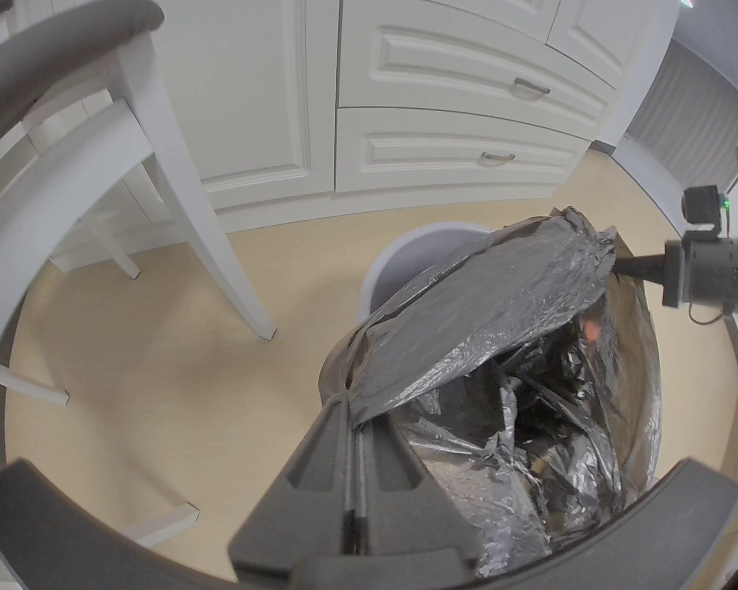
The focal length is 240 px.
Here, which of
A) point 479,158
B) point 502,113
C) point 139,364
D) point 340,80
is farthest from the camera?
point 479,158

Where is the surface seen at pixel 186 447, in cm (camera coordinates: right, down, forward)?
(-28.3, 25.1, 29.2)

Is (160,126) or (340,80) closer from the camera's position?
(160,126)

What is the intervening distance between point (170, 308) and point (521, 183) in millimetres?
961

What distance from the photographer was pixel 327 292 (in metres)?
0.461

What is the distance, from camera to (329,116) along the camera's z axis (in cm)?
33.1

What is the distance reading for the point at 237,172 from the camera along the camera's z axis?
14.36 inches

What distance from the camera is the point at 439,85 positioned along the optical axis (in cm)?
32.0

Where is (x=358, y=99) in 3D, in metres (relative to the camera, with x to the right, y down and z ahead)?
(-0.013, -0.313, 0.316)

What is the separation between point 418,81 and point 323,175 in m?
0.245

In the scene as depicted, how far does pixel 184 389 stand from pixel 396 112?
0.606 metres

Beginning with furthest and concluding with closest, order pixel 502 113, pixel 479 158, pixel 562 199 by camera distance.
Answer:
pixel 562 199 → pixel 479 158 → pixel 502 113

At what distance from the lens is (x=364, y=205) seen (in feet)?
1.805

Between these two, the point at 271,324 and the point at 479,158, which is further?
the point at 479,158

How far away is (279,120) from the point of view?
1.021 feet

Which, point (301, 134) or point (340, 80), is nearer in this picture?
point (340, 80)

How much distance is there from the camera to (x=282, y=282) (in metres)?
0.458

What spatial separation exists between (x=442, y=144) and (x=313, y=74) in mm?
296

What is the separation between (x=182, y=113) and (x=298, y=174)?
0.755 ft

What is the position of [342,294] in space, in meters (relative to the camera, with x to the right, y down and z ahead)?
(-0.052, -0.002, 0.464)

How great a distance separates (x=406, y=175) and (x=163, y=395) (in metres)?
0.644

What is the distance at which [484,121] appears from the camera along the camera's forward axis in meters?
0.404

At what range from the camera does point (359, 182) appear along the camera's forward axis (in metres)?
0.475
